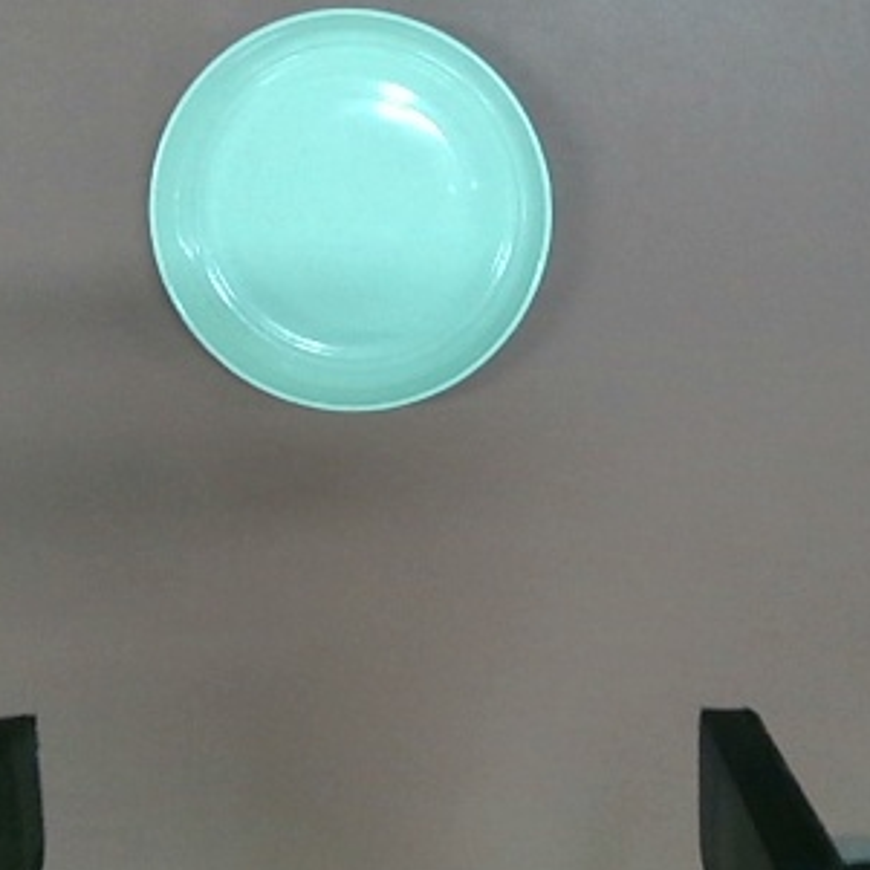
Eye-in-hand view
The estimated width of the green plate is one hundred ninety-eight millimetres.
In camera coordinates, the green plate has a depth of five hundred seventy millimetres.
